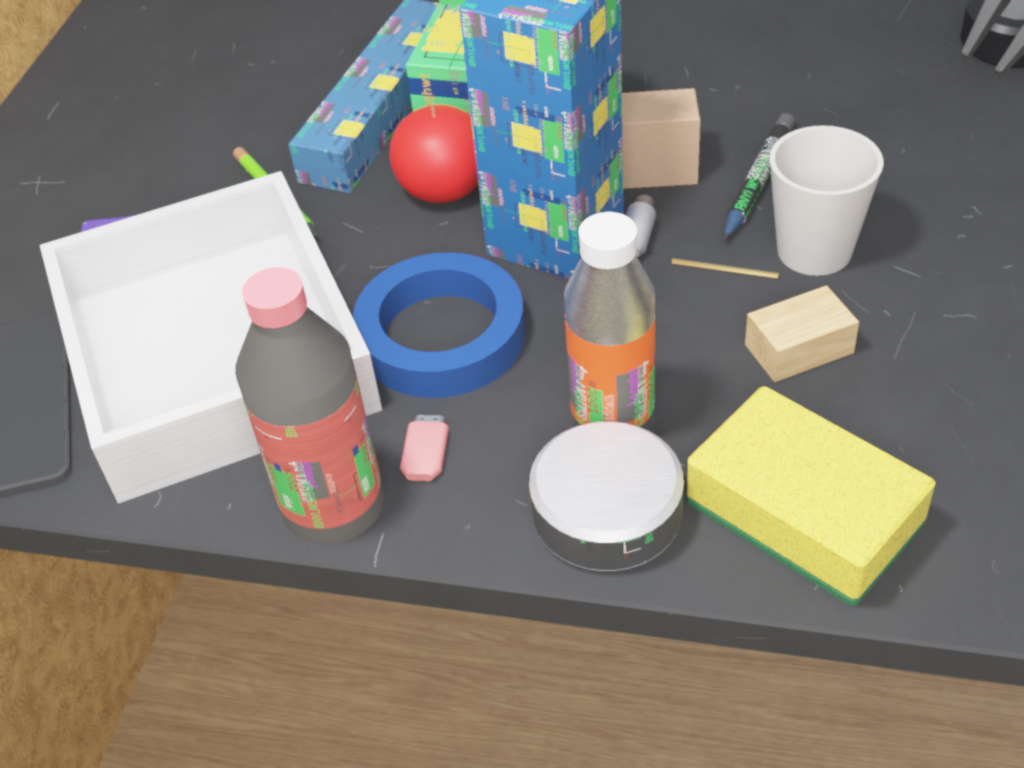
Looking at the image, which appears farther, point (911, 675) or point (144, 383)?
point (911, 675)

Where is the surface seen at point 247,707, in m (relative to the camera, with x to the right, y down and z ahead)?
(-0.314, 0.384, 1.551)

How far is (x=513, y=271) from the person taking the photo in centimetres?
89.2

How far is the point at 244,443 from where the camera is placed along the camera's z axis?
0.79 meters

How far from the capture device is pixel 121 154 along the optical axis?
1.02 m

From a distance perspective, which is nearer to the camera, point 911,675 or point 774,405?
point 774,405

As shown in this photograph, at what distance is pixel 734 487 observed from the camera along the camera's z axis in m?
0.70

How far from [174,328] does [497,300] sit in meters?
0.22

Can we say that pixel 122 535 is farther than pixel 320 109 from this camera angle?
No

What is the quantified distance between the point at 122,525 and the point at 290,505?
0.11 meters

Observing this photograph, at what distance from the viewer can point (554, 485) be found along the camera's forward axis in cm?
71.9

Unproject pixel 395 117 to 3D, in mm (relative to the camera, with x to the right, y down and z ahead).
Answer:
(-89, -205, 1005)

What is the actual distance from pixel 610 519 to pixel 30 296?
0.46m

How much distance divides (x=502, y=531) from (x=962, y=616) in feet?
0.82

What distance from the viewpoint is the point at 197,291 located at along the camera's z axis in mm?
897

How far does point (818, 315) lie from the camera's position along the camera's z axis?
80.1 cm

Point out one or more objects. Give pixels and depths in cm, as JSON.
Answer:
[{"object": "sponge", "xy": [809, 494], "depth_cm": 69.7}]

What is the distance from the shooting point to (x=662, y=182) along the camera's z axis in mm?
939
